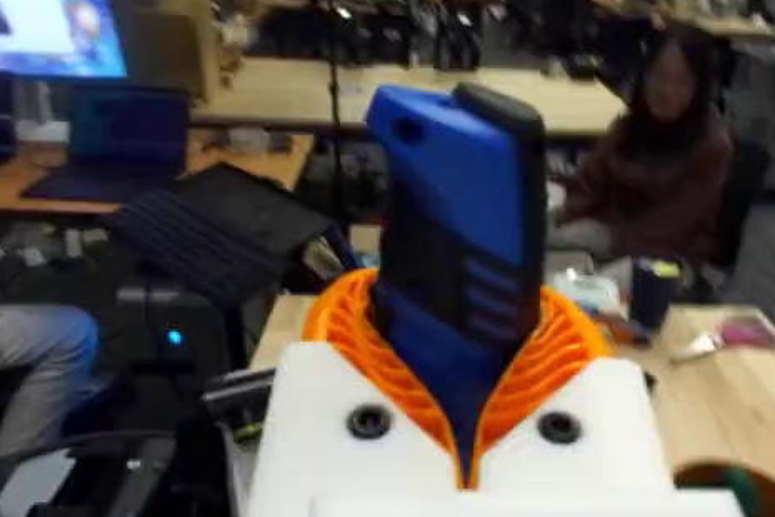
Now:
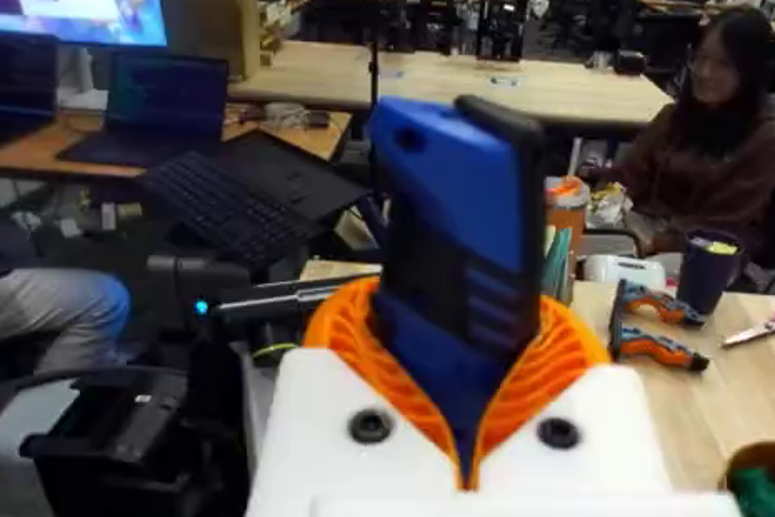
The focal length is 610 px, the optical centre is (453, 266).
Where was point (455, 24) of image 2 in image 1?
[413, 32]
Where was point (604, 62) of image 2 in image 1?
[559, 68]
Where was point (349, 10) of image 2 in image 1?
[306, 22]
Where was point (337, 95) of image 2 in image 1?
[299, 114]
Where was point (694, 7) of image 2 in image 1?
[645, 5]
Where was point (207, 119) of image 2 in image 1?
[170, 149]
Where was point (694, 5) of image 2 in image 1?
[645, 3]
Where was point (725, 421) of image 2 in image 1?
[672, 437]
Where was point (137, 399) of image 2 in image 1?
[128, 465]
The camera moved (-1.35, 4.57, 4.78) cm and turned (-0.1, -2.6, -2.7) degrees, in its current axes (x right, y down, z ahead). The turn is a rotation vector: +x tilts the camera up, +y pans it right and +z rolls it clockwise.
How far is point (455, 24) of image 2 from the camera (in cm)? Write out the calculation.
Match in image 1: (413, 32)
Lens distortion: small
Without the rotation = (413, 32) rotated by (0.1, 2.6, 2.7) degrees = (452, 30)
Shift in y = 30 - 24 = 6 px, too small to triangulate
Estimated depth ≈ 474.9 cm
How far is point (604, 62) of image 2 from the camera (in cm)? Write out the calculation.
Match in image 1: (559, 68)
Lens distortion: small
Without the rotation = (559, 68) rotated by (0.1, 2.6, 2.7) degrees = (597, 71)
Shift in y = 71 - 62 = 9 px, too small to triangulate
Estimated depth ≈ 326.1 cm
